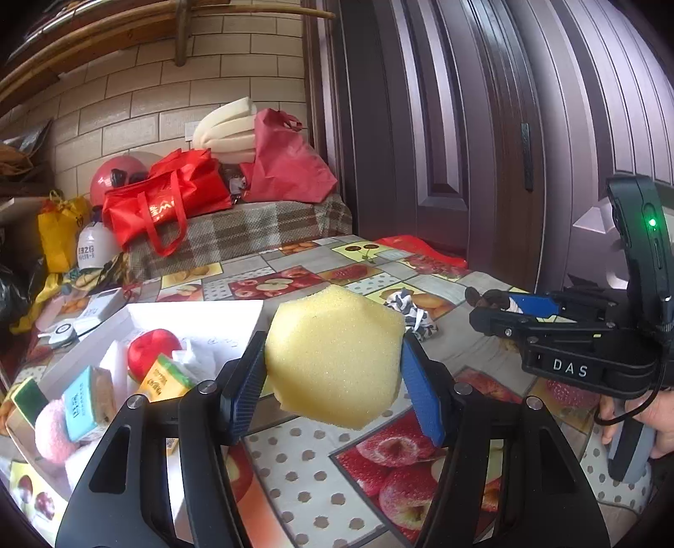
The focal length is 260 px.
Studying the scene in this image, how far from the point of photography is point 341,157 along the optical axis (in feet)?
2.907

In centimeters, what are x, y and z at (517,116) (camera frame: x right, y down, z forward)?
(37.9, -32.8, 35.4)

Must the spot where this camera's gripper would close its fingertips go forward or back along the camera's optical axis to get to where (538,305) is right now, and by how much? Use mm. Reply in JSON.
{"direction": "forward", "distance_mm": 25}

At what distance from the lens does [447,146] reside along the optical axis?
2.229ft

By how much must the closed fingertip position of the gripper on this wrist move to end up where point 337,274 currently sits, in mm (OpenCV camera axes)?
(8, -38, 365)

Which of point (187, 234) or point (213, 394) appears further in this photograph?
point (187, 234)

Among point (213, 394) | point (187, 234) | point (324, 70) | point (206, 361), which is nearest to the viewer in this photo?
point (213, 394)

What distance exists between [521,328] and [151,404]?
18.7 cm

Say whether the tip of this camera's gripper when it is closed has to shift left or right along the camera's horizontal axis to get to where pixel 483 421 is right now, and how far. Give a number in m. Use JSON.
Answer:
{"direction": "right", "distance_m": 0.044}

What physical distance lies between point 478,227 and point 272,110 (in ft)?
2.400

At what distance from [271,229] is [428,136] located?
1.951 feet

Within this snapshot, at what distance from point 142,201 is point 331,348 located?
0.754 metres

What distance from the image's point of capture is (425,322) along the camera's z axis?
262 millimetres

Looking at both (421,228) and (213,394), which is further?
(421,228)

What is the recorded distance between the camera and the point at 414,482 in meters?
0.125

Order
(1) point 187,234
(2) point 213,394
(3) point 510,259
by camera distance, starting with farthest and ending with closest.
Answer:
(1) point 187,234, (3) point 510,259, (2) point 213,394

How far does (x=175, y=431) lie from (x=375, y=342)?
0.083 meters

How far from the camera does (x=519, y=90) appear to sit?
0.325 m

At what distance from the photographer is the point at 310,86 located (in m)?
0.865

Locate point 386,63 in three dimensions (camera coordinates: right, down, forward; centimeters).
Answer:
(20.9, -83.7, 75.7)

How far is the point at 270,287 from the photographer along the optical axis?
0.460 m

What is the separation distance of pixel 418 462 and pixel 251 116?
911 millimetres

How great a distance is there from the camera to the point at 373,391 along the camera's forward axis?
0.100 m

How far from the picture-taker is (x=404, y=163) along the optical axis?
2.825 ft

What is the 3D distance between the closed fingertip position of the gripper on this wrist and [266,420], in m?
0.119

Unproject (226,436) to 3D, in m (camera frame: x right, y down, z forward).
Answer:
(-0.032, 0.048, 0.062)

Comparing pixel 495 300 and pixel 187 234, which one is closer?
pixel 495 300
